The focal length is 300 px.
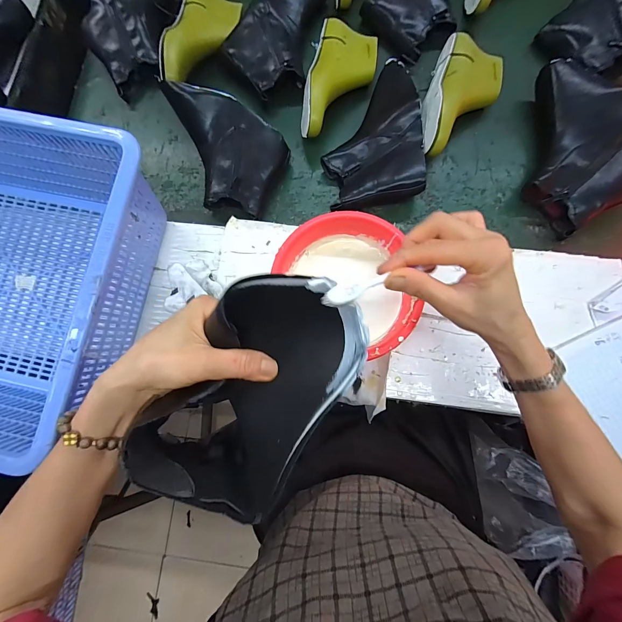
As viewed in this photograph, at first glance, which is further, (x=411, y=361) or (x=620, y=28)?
(x=620, y=28)

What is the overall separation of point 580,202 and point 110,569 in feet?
5.394

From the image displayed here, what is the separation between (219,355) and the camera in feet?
0.777

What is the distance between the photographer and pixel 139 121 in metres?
0.574

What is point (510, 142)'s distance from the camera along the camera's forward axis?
0.526 meters

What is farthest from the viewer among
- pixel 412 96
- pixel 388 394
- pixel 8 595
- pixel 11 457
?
pixel 412 96

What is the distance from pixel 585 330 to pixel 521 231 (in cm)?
17.7

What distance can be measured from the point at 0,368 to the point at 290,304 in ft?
1.501

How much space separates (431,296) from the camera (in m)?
0.252

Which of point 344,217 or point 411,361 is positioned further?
point 411,361

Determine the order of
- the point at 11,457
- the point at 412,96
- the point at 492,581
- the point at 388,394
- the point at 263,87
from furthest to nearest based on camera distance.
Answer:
the point at 263,87 → the point at 412,96 → the point at 388,394 → the point at 11,457 → the point at 492,581

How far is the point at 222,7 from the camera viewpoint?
1.850ft

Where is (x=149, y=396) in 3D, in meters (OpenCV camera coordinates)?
(-0.134, 0.072, 0.252)

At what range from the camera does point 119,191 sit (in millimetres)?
328

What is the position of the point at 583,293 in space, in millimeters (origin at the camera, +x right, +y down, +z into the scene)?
(398, -26, 442)

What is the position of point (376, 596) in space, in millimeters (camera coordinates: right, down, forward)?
(43, 187, 198)

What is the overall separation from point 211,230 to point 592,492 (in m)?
0.540

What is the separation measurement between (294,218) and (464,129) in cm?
34.3

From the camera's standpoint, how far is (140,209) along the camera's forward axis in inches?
15.26

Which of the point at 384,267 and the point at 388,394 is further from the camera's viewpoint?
the point at 388,394

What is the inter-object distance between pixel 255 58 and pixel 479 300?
22.88 inches

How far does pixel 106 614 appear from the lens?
3.382ft

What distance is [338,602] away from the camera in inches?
7.70
